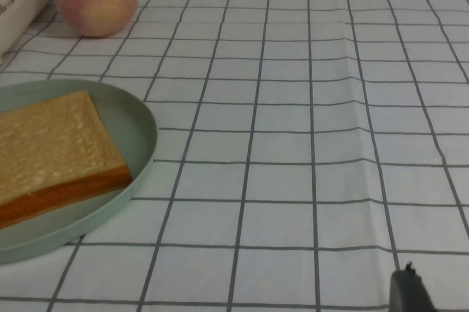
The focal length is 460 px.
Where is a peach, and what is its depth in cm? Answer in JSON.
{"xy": [97, 18], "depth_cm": 46.4}
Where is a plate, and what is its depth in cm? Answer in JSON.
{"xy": [39, 235], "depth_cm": 28.7}
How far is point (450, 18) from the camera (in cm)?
51.5
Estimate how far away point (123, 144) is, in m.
0.351
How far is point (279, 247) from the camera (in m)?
0.281
